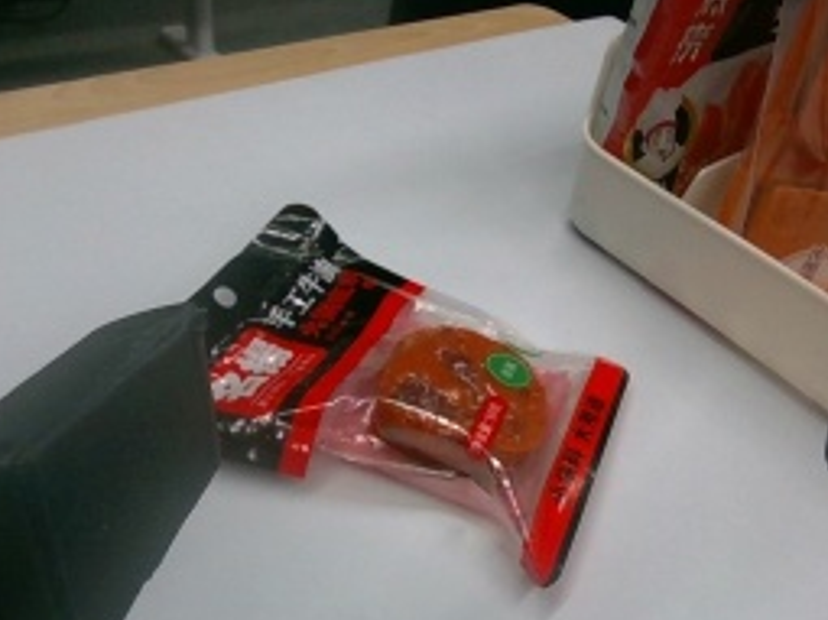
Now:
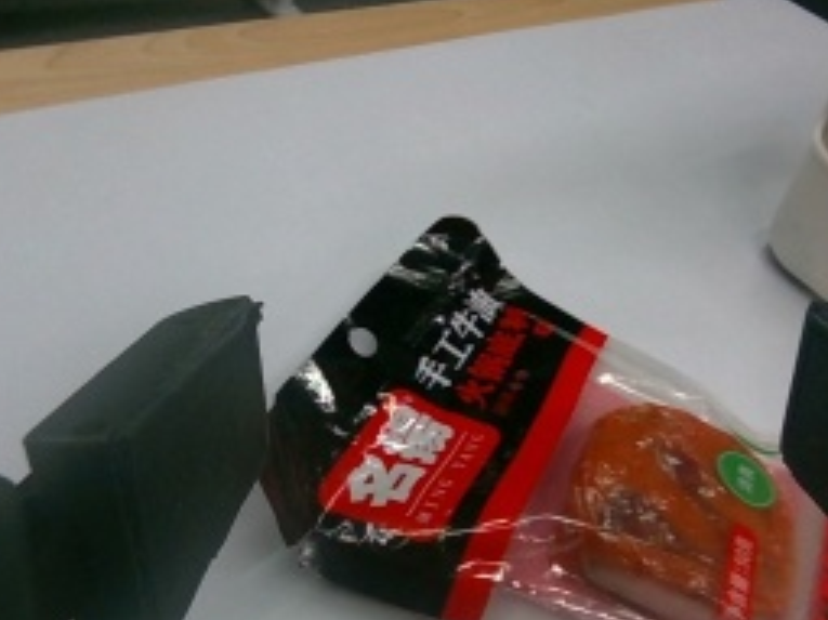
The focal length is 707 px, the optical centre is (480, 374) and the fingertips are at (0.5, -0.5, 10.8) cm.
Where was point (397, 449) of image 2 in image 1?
[250, 366]
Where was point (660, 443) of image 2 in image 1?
[446, 350]
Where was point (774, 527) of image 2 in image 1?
[530, 401]
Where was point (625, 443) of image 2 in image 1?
[419, 351]
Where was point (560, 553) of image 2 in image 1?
[362, 423]
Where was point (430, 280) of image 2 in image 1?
[281, 252]
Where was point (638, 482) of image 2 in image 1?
[423, 373]
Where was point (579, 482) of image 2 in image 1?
[382, 379]
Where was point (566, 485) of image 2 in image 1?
[371, 380]
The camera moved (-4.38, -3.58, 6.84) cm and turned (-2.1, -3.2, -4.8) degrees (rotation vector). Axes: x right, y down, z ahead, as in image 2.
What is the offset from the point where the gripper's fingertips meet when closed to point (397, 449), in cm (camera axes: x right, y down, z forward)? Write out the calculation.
Match in image 1: (250, 366)
Lens distortion: small
Without the rotation = (250, 366) rotated by (2.1, 3.2, 4.8) degrees = (295, 323)
Disparity in y = 323 − 449 = -126 px
Pixels from centre = 323 − 374 = -51 px
Depth = (focal length × move down − pixels from centre × move ahead) / disparity = (707 × (-3.58) − (-51) × 6.84) / (-126) = (-2531.06 − (-348.84)) / (-126) = -2182.22 / (-126) = 17.3 cm
Right of the camera = (x − centre x) × depth / focal length = (397 − 480) × 17.3 / 707 = -2.0 cm
Down from the camera = (y − centre y) × depth / focal length = (449 − 374) × 17.3 / 707 = 1.8 cm
Offset = (right, down, depth) − fingertips = (-2.0, 1.8, 17.3) − (0.5, -0.5, 10.8) = (-2.5, 2.3, 6.5) cm
Between the fingers? no
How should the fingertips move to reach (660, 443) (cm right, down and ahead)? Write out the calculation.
Match in image 1: (446, 350)
Lens distortion: small
Without the rotation = (446, 350) rotated by (2.1, 3.2, 4.8) degrees = (489, 323)
Disparity in x = 489 − 660 = -171 px
Pixels from centre = 489 − 480 = 9 px
Depth = (focal length × move right − pixels from centre × move ahead) / disparity = (707 × (-4.38) − 9 × 6.84) / (-171) = (-3096.66 − 61.56) / (-171) = -3158.22 / (-171) = 18.5 cm
Right of the camera = (x − centre x) × depth / focal length = (660 − 480) × 18.5 / 707 = 4.7 cm
Down from the camera = (y − centre y) × depth / focal length = (443 − 374) × 18.5 / 707 = 1.8 cm
Offset = (right, down, depth) − fingertips = (4.7, 1.8, 18.5) − (0.5, -0.5, 10.8) = (4.2, 2.3, 7.7) cm
Between the fingers? no
